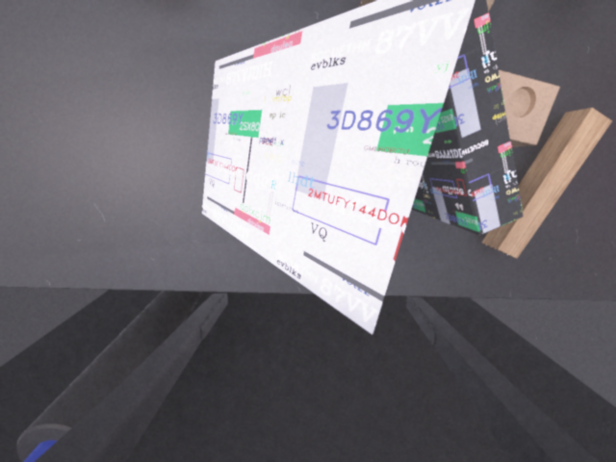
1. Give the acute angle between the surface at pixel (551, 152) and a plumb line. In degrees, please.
about 0°
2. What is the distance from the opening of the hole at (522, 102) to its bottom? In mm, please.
about 5 millimeters
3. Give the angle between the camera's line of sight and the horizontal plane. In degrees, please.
about 74°
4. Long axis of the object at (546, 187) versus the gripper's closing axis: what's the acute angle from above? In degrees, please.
about 66°
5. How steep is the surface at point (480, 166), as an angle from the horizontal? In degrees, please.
about 0°
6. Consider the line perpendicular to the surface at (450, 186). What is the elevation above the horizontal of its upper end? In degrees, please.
about 0°
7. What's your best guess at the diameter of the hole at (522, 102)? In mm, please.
about 23 millimeters
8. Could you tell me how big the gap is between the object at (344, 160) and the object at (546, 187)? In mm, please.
about 192 millimeters
